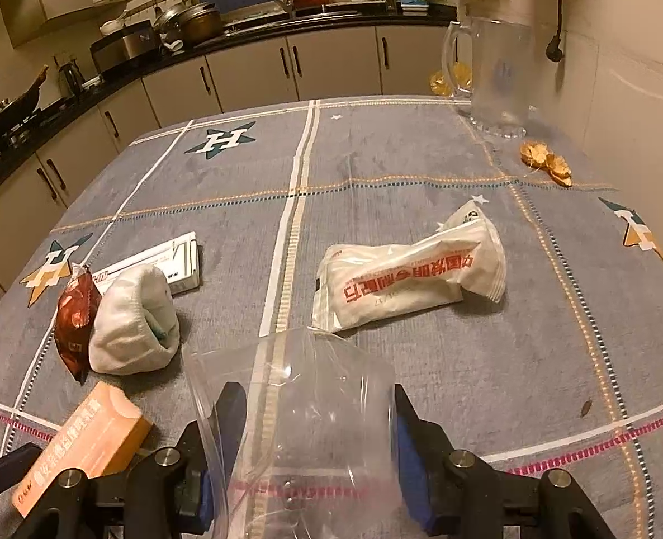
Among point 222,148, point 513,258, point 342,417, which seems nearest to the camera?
point 342,417

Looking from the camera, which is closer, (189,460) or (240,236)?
(189,460)

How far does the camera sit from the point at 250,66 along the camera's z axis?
1.28 meters

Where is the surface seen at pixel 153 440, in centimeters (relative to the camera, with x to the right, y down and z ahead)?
(-9.9, 9.4, 15.5)

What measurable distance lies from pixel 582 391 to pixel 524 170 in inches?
9.52

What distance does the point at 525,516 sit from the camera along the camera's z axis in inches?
2.27

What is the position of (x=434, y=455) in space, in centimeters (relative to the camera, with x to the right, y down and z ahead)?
(2.8, 4.8, 7.7)

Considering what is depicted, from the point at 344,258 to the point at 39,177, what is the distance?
114.4cm

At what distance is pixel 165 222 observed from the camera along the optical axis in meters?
0.30

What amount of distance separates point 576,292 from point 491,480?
0.637ft

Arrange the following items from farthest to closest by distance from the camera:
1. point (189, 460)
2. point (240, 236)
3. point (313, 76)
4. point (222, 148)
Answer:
1. point (313, 76)
2. point (222, 148)
3. point (240, 236)
4. point (189, 460)

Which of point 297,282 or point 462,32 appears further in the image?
point 462,32

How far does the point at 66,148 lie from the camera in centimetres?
89.0

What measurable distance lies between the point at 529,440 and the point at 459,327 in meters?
0.08

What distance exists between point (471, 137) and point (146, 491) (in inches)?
16.87

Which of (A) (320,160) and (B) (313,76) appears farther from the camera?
(B) (313,76)

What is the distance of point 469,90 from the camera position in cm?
38.8

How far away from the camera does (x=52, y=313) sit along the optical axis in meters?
0.23

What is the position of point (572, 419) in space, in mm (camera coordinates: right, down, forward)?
(133, 76, 139)

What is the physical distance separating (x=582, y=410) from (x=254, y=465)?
6.93 inches

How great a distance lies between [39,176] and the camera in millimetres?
783

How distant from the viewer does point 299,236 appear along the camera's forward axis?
0.26 m

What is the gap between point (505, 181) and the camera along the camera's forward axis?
29.4 centimetres
